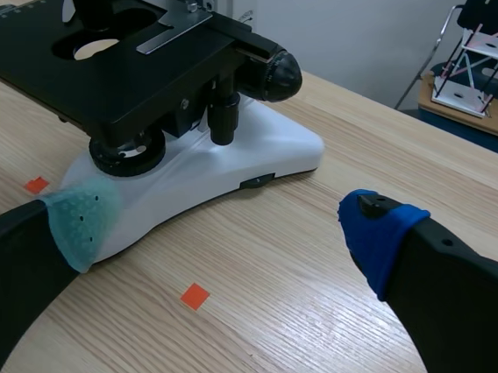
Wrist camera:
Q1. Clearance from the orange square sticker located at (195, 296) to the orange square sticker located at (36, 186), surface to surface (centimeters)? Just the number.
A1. 20

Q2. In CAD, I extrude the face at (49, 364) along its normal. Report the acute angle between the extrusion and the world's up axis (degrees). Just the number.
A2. 0

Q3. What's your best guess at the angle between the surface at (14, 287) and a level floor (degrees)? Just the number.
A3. 79

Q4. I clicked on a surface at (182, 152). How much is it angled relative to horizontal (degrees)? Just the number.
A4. 26

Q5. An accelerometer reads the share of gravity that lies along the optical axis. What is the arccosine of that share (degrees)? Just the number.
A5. 39

